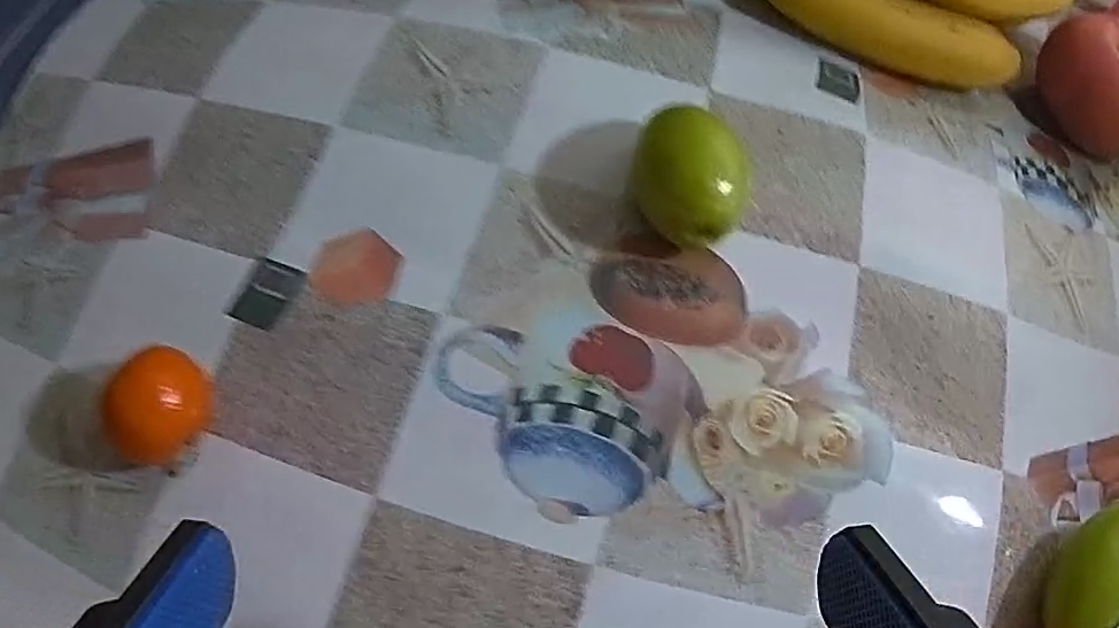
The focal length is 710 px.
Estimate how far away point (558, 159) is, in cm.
25.3
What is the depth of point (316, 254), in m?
0.237
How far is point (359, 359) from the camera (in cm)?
22.0
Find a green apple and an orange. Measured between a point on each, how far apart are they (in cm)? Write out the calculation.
Green apple: at (689, 177), depth ~ 21.1 cm
Orange: at (160, 400), depth ~ 18.3 cm
Offset in the image plane ~ 16.9 cm
Depth offset = 21.1 - 18.3 = 2.8 cm
Total distance = sqrt(offset in the image plane**2 + depth offset**2) = sqrt(16.9**2 + 2.8**2) = 17.1 cm
